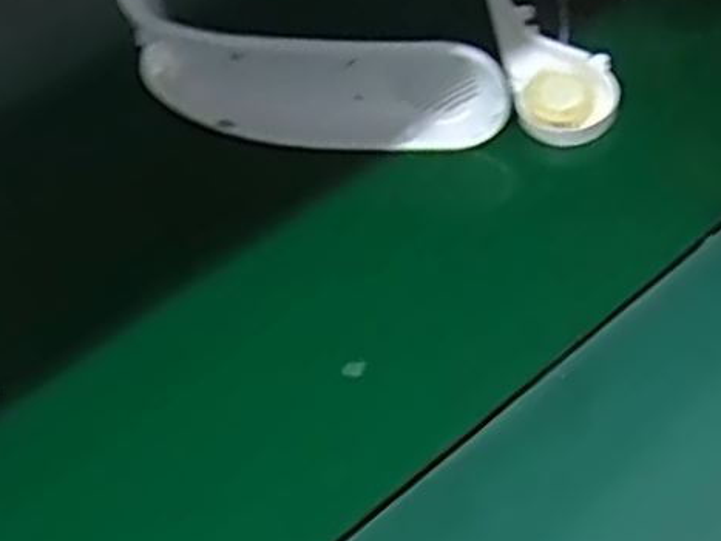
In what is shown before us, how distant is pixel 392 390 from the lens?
1.559ft

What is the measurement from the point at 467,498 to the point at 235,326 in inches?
5.17

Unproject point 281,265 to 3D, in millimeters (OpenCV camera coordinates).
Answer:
(-36, -3, 479)

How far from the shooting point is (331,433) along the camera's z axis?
47.2 cm

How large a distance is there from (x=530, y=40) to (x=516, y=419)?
0.18 meters

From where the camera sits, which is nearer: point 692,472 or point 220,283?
point 692,472

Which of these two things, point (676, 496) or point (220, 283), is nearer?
point (676, 496)

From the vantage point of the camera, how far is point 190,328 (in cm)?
47.2

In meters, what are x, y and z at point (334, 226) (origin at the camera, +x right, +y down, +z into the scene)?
(-0.012, -0.021, 0.479)

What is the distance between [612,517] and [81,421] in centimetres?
23.4

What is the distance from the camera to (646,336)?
1.445 feet

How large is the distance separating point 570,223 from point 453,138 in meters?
0.07

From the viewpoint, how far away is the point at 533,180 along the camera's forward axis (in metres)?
0.47

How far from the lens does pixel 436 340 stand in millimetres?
476

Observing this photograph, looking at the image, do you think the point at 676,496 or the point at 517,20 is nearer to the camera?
the point at 676,496

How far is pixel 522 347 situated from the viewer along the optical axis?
0.47m

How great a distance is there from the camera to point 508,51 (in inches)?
18.88

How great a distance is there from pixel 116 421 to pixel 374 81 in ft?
0.62

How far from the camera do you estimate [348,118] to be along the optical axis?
0.47 m

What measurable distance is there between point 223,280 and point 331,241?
2.06 inches

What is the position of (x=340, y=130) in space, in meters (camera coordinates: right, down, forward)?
(-0.009, -0.065, 0.473)
